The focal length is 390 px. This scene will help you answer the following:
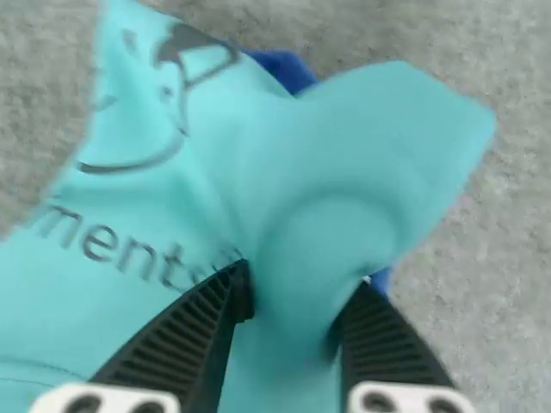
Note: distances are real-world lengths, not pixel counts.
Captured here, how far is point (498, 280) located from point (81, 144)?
0.267 m

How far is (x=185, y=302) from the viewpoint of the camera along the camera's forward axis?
0.344ft

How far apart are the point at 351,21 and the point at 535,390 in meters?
0.285

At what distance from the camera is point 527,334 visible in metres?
0.273

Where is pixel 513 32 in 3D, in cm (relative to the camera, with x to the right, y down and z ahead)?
(14.8, -11.3, 25.1)

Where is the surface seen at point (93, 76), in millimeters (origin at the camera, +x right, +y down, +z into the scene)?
(-94, -64, 191)

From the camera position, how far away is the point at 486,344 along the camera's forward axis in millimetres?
265

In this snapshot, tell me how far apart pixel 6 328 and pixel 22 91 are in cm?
10.9

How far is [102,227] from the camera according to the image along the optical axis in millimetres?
151

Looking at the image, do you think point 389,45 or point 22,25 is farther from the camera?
point 389,45

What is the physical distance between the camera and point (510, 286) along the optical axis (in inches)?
10.46

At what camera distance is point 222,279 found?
0.120 meters

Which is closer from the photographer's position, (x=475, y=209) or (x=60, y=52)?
(x=60, y=52)

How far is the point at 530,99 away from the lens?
257 mm

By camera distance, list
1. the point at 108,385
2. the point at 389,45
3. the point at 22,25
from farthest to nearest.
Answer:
the point at 389,45 > the point at 22,25 > the point at 108,385

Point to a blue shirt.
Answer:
[274,63]

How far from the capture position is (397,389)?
75 mm

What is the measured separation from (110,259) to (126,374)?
8.0cm
